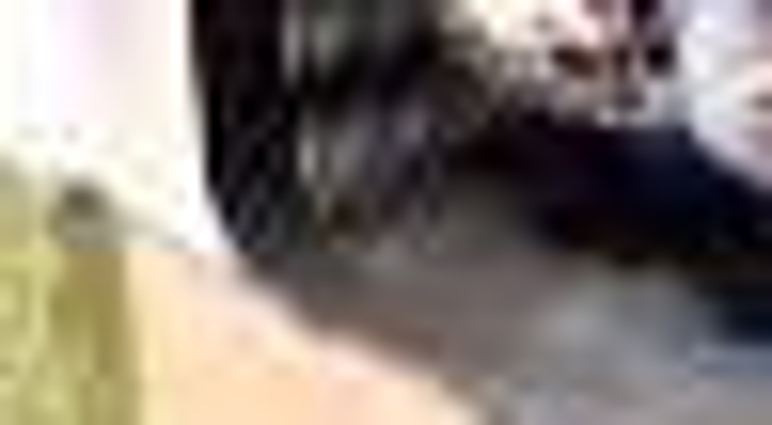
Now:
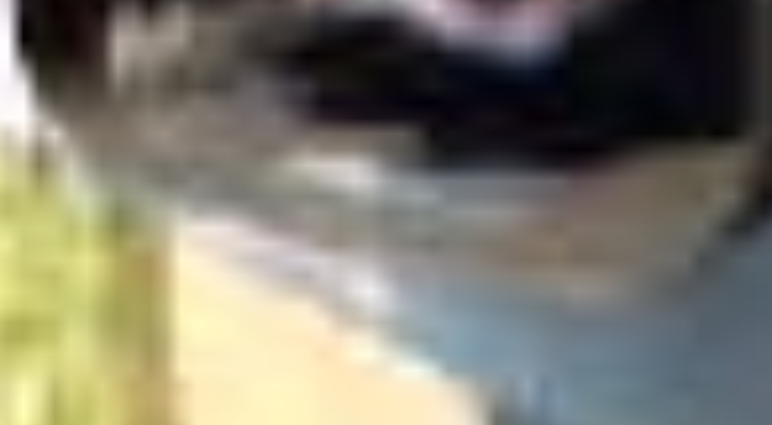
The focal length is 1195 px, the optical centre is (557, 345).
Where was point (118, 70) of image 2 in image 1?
[313, 184]
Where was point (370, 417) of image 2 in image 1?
[358, 420]
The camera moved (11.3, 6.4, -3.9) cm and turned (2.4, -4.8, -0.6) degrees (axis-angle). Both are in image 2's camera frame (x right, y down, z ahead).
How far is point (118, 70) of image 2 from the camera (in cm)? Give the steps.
Same point in image 1: (313, 184)
Lens distortion: too large to triangulate
Estimated depth ≈ 40.8 cm
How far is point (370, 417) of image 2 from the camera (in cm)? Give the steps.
Same point in image 1: (358, 420)
Lens distortion: small
With the camera's turn undone = (358, 420) rotated by (-2.4, 4.8, 0.6) degrees = (458, 468)
Shift in x = 458 - 370 = 88 px
Pixels from centre = 458 - 557 = -99 px
Depth = (focal length * move right - pixels from centre * move ahead) / shift = (1195 * 11.3 - (-99) * (-3.9)) / 88 = (13503.5 - 386.1) / 88 = 13117.4 / 88 = 149.1 cm
